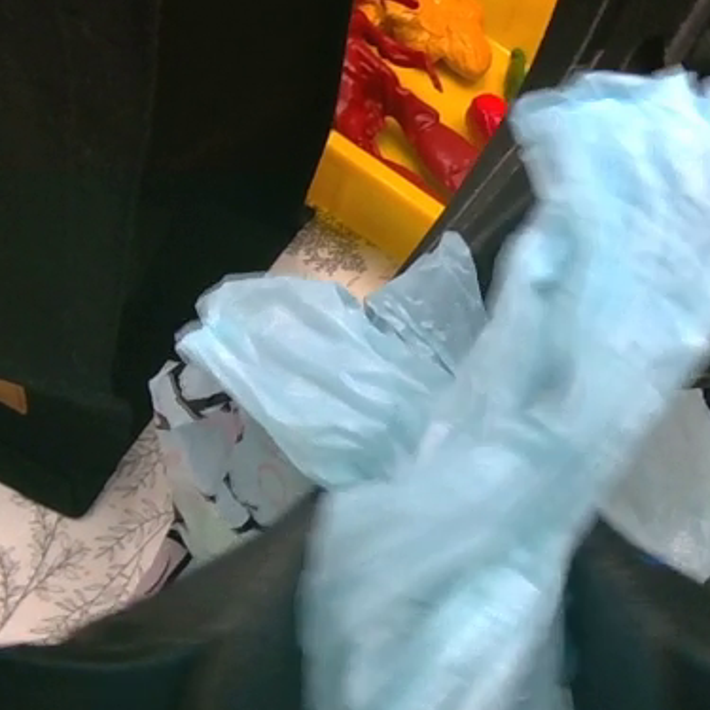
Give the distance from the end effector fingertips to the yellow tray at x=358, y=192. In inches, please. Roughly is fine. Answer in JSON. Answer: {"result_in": 11}
